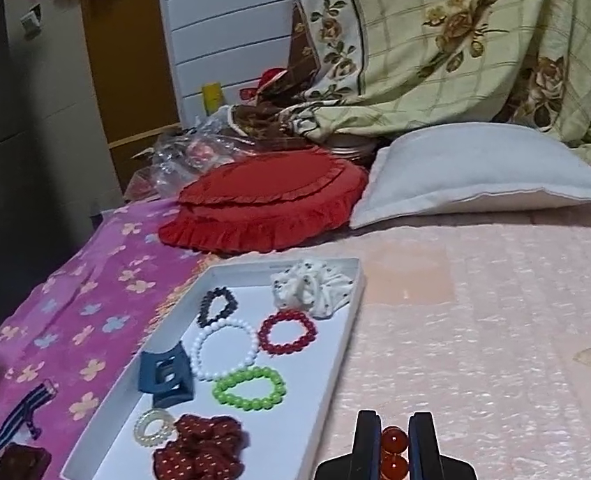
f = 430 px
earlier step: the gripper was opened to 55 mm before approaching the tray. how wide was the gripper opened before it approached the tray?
55 mm

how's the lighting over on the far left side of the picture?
quite dim and shadowy

Please tell me the depth of the surface at (x=122, y=180) as seen from the camera. Use m.
1.56 m

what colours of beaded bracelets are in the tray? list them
black, white, red, green and a pearly cream one

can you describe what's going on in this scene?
a white tray holding beaded bracelets, scrunchies and a blue-grey clip-like item sits on a bed with a pale pink patterned cover. behind it are a red ruffled cushion, a white pillow and a floral curtain or cloth, with a purple flowered fabric on the left. the dark tips of a gripper show at the bottom, with round reddish beads between them.

